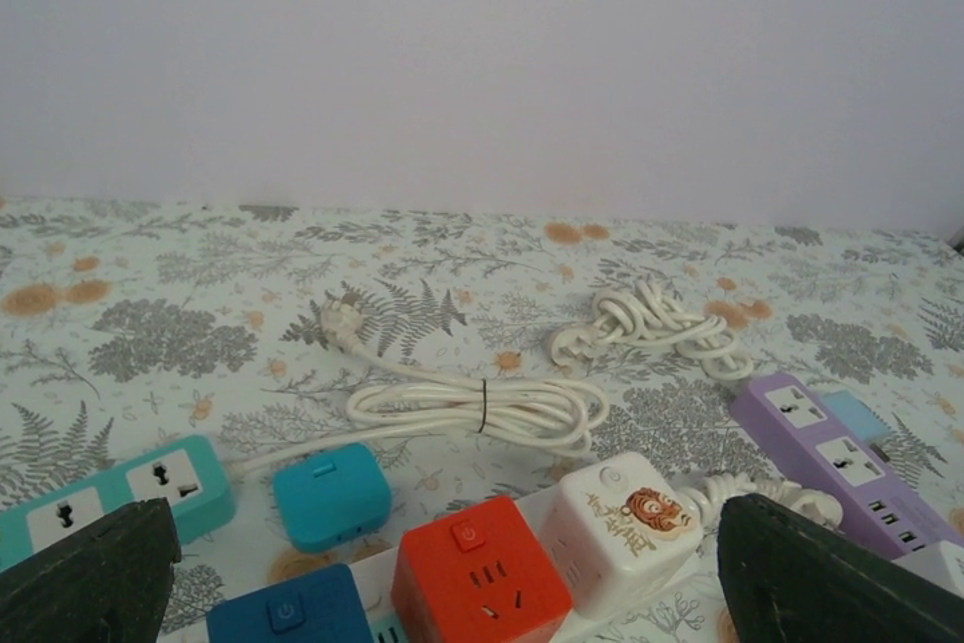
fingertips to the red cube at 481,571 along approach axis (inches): 4
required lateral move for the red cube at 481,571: right
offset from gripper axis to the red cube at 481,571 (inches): right by 1, down by 5
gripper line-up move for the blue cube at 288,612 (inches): left by 2, down by 5
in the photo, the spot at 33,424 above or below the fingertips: above
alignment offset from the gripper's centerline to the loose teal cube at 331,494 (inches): left by 3, down by 7
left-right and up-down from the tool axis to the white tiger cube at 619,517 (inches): right by 3, down by 5
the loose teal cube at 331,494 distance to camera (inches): 14
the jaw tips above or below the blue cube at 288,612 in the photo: above
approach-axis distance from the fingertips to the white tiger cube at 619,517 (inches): 6
